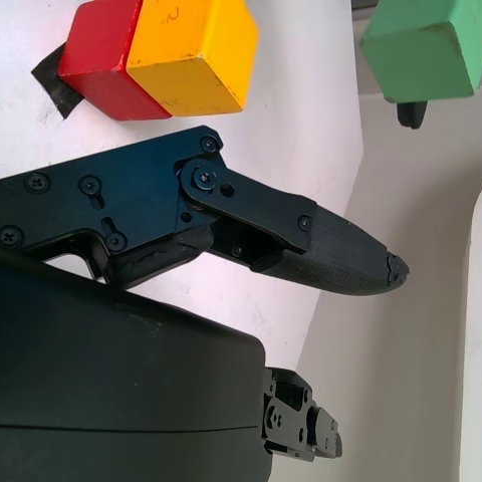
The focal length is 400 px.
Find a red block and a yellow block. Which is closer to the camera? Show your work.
Red block: pixel (92, 65), depth ≈ 20.3 cm
Yellow block: pixel (193, 52), depth ≈ 17.6 cm
Comparison: 17.6 < 20.3
Closer to the camera: yellow block
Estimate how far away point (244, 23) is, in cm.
20.2
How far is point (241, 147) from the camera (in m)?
0.426
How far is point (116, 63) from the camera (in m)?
0.195
